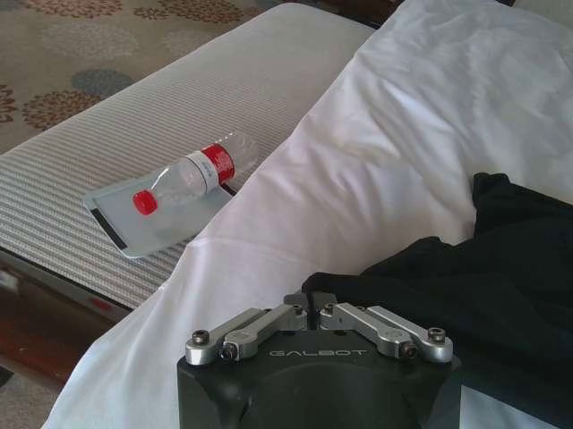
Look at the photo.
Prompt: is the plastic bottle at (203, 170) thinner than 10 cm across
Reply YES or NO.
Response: YES

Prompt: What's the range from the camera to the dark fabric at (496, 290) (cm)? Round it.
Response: Roughly 24 cm

